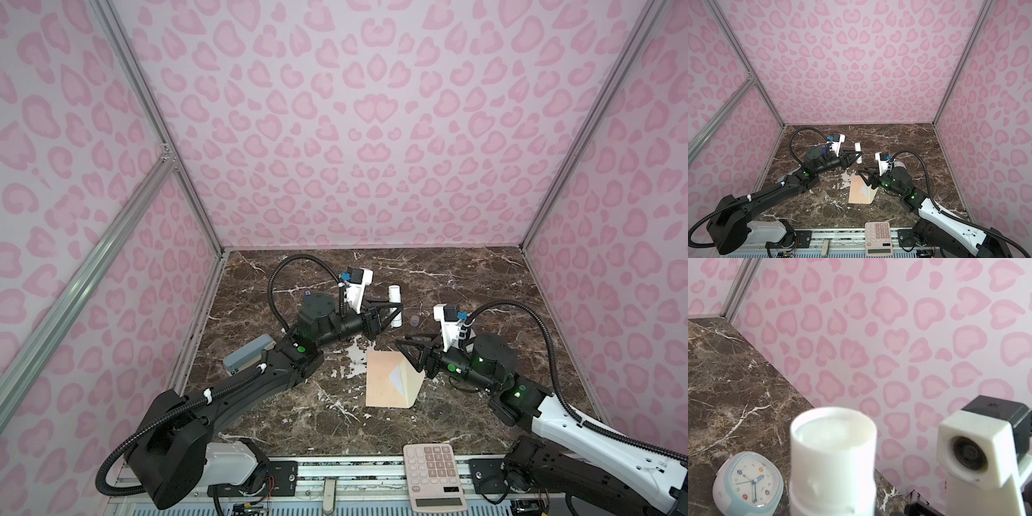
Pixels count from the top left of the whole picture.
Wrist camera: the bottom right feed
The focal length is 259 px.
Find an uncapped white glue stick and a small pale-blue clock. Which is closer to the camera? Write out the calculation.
Uncapped white glue stick: at (833, 463), depth ≈ 6.3 cm
Small pale-blue clock: at (748, 488), depth ≈ 38.5 cm
Compare the depths: 6.3 < 38.5
Answer: uncapped white glue stick
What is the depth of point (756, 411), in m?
0.56
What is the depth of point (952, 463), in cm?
14.9
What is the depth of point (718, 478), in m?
0.37
